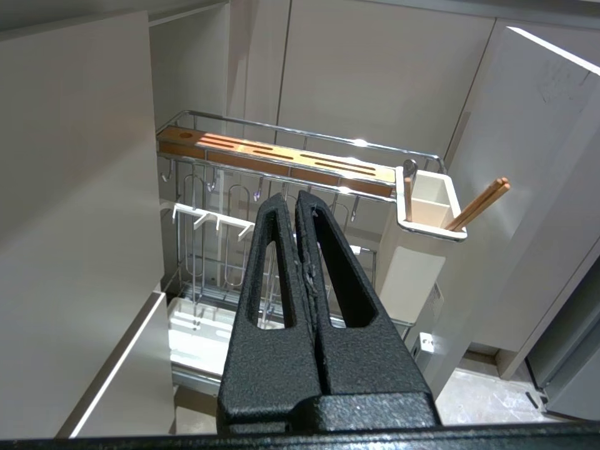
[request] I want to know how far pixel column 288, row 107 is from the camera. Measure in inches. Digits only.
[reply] 30.2
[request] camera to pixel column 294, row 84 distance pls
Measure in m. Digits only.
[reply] 0.742
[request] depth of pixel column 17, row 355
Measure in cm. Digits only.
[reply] 27.7
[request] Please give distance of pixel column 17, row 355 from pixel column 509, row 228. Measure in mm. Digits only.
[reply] 460
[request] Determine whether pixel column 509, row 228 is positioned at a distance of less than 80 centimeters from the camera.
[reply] Yes
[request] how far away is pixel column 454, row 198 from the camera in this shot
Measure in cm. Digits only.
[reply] 54.9
